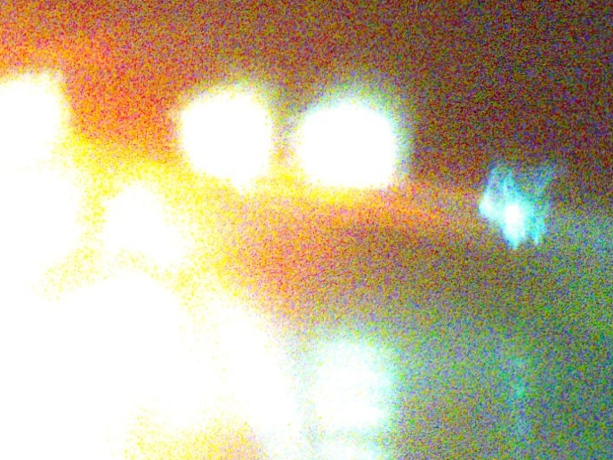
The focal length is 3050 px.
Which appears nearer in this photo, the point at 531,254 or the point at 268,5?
the point at 531,254

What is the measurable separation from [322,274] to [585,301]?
2955cm

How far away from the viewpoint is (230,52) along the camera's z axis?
7198 centimetres

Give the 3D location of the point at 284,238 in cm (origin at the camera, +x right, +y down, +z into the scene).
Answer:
(-46, 18, 6271)

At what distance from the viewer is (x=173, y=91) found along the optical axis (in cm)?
7181

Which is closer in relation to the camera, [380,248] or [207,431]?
[207,431]

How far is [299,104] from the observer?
72104 millimetres

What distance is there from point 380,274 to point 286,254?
197 centimetres

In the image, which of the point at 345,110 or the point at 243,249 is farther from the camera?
the point at 243,249

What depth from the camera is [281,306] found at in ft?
237

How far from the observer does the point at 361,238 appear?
206 ft

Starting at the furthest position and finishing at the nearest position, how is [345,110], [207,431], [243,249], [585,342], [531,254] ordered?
[243,249], [345,110], [531,254], [585,342], [207,431]

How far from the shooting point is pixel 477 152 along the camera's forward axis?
62752 millimetres

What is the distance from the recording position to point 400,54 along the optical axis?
62.7 meters

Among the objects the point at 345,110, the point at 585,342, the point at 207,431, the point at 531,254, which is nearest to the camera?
the point at 207,431

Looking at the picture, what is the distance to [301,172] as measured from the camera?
7211 centimetres

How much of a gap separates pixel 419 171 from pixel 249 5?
10492mm

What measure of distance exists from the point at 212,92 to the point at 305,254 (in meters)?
10.1

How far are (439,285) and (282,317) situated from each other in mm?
10273

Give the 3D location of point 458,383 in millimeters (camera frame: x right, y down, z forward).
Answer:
(3117, 3143, 62842)

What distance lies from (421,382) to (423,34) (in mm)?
7113

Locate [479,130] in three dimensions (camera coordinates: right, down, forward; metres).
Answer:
(3.54, -2.02, 62.69)

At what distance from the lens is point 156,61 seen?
71742mm
